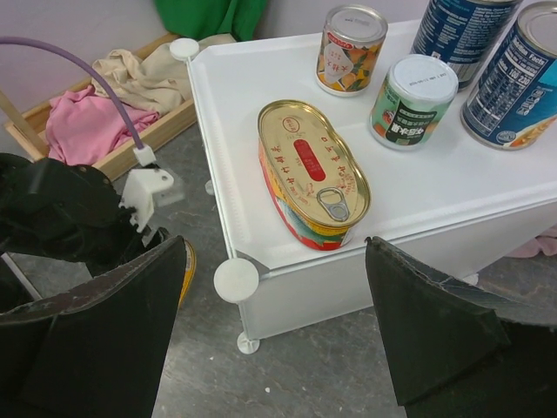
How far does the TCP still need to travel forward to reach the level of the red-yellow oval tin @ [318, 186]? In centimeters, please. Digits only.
10.8

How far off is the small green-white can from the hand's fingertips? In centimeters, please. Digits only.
23.6

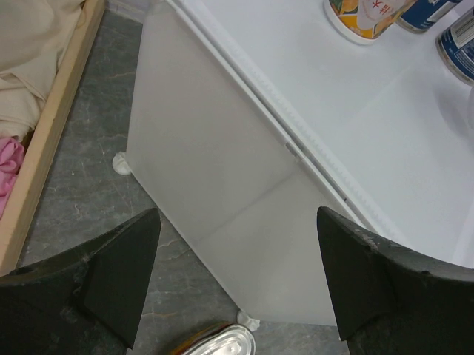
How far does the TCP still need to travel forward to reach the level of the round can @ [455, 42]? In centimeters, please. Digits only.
24.8

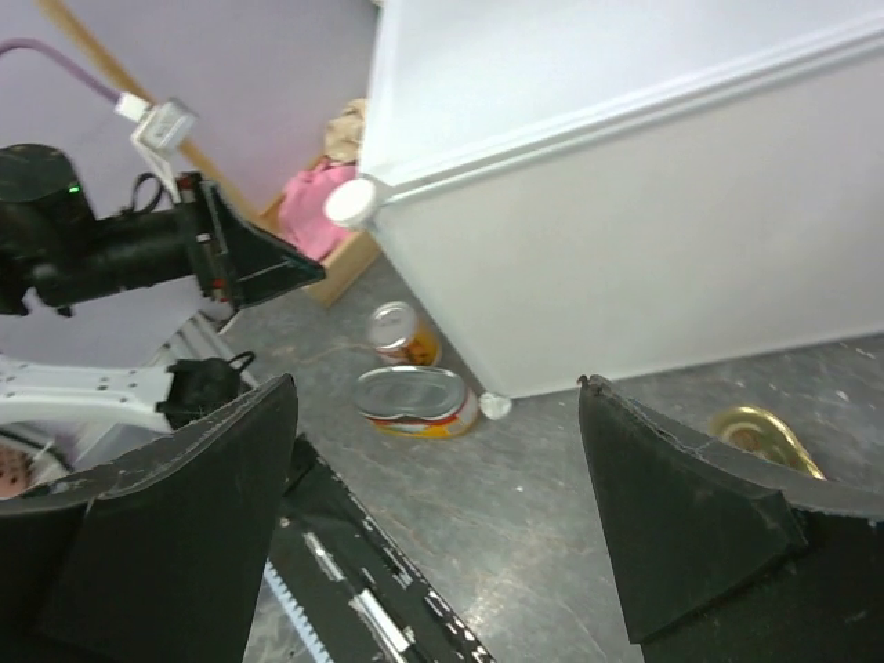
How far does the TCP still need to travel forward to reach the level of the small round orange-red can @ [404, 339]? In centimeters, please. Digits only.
28.5

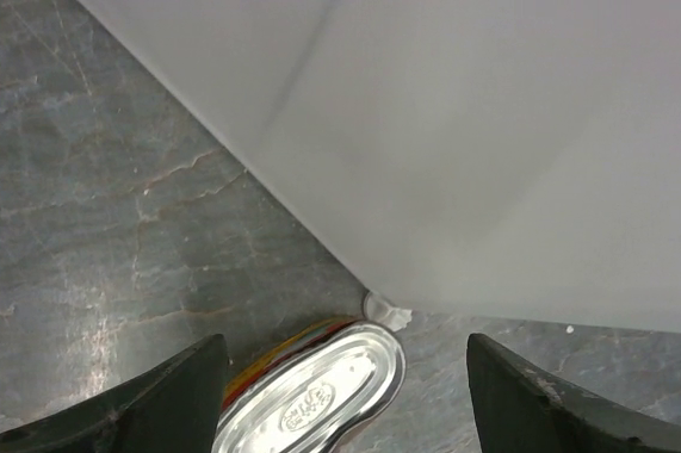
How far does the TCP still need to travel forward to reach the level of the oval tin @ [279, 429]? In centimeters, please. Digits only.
2.9

